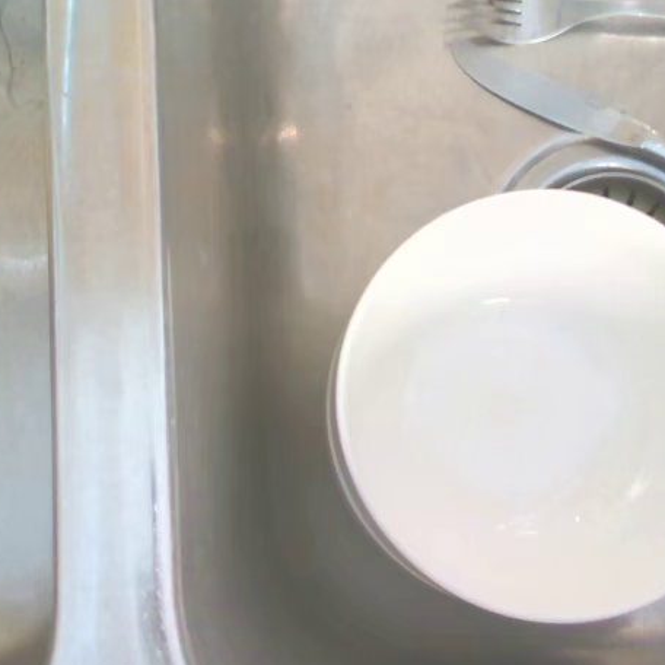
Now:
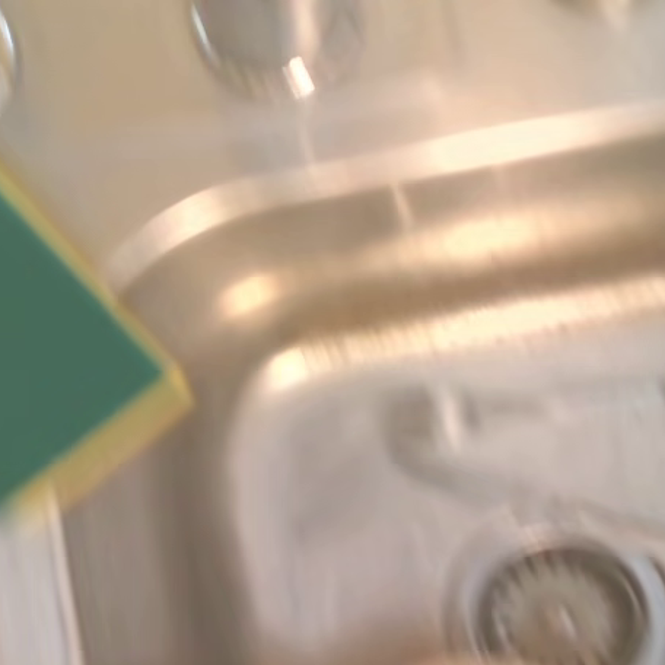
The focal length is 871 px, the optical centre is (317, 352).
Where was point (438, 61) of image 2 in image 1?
out of view
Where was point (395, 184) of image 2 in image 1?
out of view
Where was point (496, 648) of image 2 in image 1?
hidden
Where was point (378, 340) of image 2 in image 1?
out of view
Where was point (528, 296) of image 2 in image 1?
out of view
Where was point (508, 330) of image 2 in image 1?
out of view
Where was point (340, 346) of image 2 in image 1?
out of view
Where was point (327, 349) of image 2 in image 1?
out of view
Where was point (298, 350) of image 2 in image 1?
out of view
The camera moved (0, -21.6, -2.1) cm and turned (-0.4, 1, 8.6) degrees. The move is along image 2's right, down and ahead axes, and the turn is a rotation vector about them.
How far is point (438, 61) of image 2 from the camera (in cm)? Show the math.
Same point in image 1: out of view, so can't triangulate
Depth by eye ≈ 45.6 cm
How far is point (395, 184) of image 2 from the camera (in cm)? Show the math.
Same point in image 1: out of view, so can't triangulate
Depth by eye ≈ 45.1 cm
